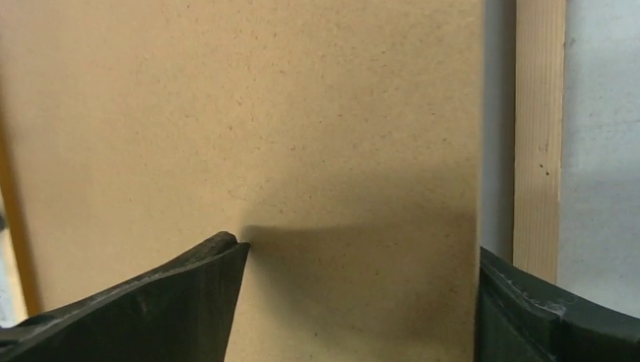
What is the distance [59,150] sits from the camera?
24.4 cm

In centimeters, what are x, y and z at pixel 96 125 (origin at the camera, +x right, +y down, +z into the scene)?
(-10.6, -2.6, 21.1)

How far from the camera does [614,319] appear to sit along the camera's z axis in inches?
2.83

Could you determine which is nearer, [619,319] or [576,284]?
[619,319]

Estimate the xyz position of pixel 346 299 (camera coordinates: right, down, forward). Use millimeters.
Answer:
(8, 37, 132)

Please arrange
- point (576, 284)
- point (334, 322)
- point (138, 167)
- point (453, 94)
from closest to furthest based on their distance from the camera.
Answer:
point (453, 94)
point (334, 322)
point (576, 284)
point (138, 167)

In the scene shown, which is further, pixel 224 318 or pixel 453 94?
pixel 224 318

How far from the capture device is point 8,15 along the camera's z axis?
251mm

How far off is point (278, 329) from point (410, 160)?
0.078 meters

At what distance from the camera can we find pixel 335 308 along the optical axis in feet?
0.441

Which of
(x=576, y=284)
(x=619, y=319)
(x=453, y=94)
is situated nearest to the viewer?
(x=619, y=319)

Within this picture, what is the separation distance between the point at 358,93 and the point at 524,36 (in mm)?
68

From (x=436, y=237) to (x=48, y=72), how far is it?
0.733ft

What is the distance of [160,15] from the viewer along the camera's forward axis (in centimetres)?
16.3

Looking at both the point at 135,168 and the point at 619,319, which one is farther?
the point at 135,168

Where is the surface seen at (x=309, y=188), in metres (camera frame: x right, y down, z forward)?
(-0.003, 0.002, 0.132)

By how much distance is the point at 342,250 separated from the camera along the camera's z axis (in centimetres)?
12.9

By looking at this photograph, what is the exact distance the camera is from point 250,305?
156 mm

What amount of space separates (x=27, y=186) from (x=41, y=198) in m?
0.020

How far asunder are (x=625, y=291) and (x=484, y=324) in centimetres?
8.3

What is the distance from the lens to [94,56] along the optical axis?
0.660ft

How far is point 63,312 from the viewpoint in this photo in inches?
3.28

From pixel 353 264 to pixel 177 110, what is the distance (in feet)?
0.297
